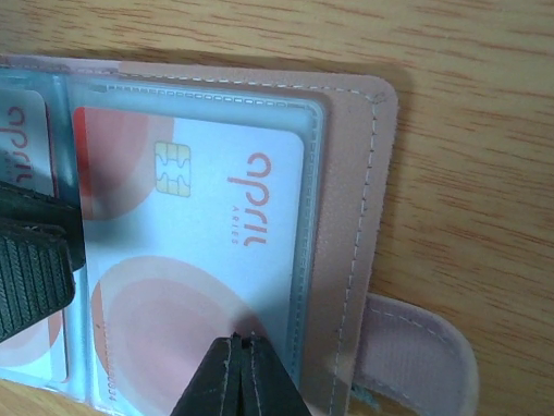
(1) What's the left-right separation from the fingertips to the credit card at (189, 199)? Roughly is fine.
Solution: Left: 1 cm
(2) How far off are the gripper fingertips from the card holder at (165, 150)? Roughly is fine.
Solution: 5 cm
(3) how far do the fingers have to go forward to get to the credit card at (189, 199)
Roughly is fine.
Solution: 1 cm
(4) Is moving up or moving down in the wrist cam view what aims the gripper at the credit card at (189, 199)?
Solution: Up
